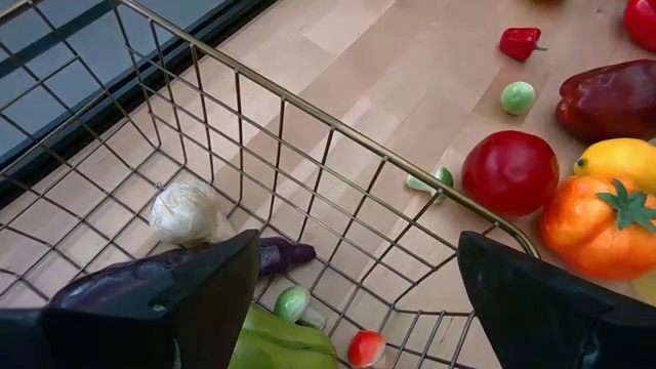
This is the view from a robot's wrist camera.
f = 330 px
**Question:** Panning which way, left or right, would be sensible if you want the whitish garlic-like bulb centred in the shot?
**Answer:** left

**Question:** The whitish garlic-like bulb gets reached by a sideways scan starting at the image centre if the scan goes which way, left or right?
**Answer:** left

**Question:** If the gripper slid straight sideways into the purple eggplant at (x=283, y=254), which side of the purple eggplant, as the camera sees it, would not take the hit, left or right?
**Answer:** left

